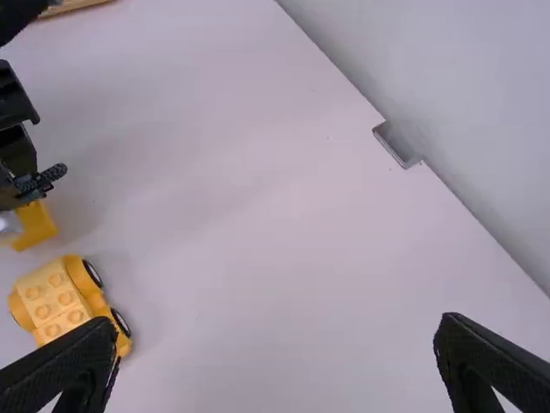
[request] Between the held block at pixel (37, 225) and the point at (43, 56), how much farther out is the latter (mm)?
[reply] 96 mm
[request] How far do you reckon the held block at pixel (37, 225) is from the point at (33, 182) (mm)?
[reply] 75 mm
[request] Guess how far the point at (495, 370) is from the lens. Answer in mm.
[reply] 71 mm
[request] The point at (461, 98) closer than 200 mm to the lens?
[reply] Nope
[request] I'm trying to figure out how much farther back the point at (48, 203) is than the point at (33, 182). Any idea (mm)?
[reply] 88 mm
